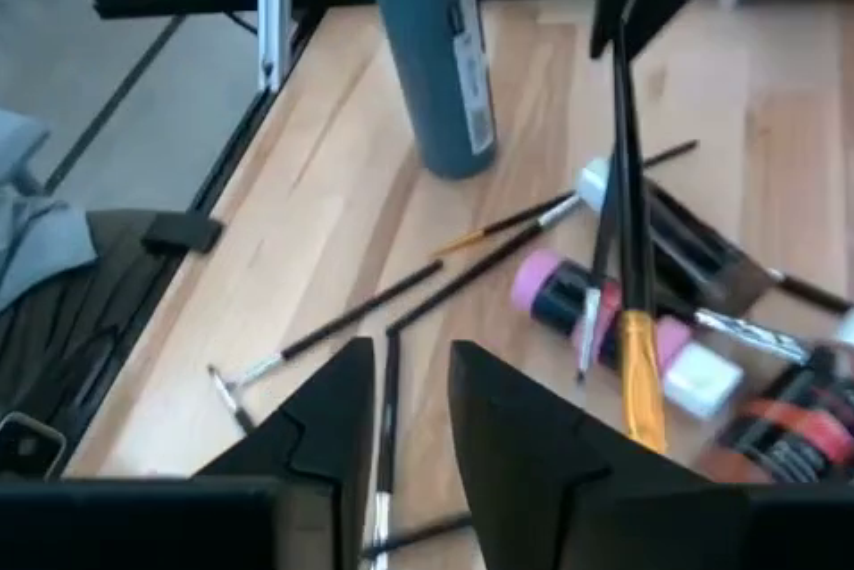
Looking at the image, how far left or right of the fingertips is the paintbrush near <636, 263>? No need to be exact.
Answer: right: 5 centimetres
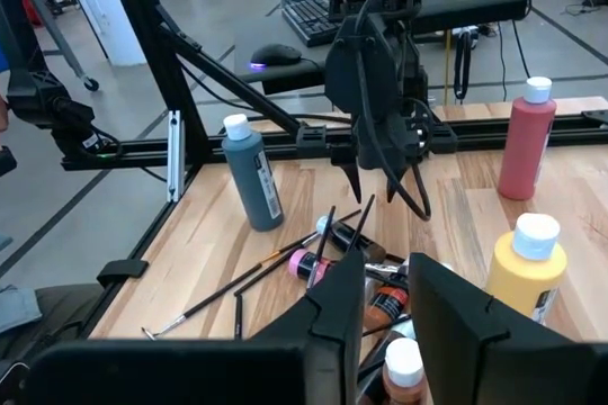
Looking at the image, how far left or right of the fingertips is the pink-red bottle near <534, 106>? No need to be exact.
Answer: right: 21 centimetres
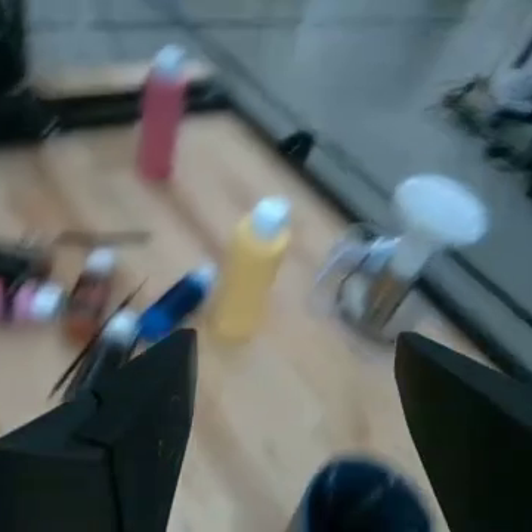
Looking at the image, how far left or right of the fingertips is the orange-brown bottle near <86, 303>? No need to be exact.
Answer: left: 17 centimetres
